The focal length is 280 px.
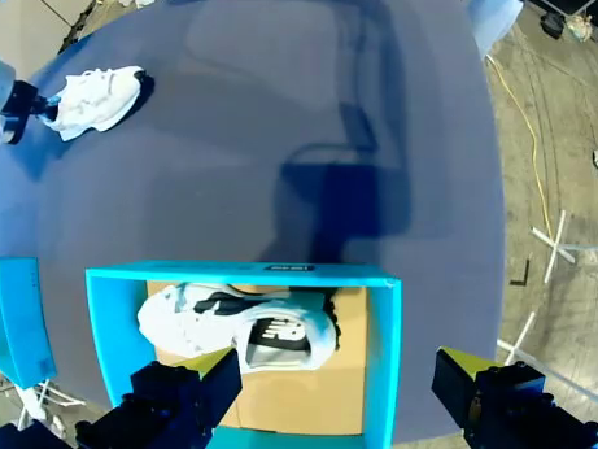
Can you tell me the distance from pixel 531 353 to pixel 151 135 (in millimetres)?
1941

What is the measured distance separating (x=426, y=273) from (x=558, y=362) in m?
1.817

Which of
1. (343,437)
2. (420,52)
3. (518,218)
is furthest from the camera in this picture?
(518,218)

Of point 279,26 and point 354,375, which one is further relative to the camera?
point 279,26

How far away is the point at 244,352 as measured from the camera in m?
0.267

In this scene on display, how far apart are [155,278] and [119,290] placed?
141 mm

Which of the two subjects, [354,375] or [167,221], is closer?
[354,375]

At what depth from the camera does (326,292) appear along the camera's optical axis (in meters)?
0.376

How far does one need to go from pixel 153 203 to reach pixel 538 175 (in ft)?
5.659

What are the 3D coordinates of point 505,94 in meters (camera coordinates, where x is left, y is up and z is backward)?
(-1.147, 0.804, -1.126)

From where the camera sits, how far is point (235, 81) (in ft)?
1.363

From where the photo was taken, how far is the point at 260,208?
39.7cm

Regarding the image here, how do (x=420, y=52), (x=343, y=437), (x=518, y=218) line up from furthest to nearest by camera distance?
(x=518, y=218) → (x=420, y=52) → (x=343, y=437)

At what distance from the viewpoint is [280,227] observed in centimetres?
39.2

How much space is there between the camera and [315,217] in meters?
0.389

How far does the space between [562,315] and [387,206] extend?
170.2 centimetres

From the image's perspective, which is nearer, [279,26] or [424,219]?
[424,219]

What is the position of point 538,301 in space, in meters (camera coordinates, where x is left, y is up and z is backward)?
(-1.326, -0.411, -1.050)

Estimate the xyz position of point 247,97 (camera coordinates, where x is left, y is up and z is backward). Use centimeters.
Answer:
(9.0, 20.6, -41.1)

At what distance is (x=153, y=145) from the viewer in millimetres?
421

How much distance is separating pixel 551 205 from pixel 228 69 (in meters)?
1.690

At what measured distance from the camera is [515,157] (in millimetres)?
1103

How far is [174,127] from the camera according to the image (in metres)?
0.420
